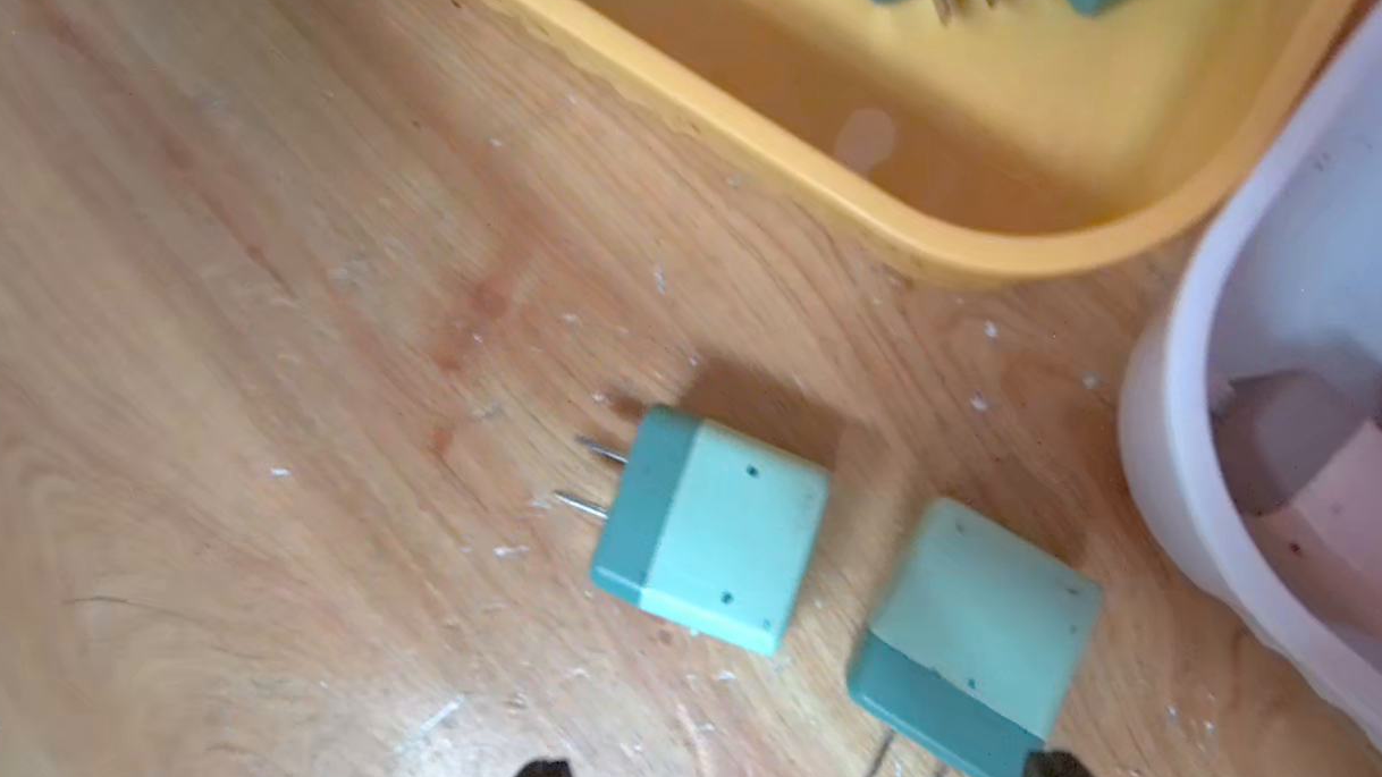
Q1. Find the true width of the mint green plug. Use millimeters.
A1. 44

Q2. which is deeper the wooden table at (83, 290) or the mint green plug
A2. wooden table

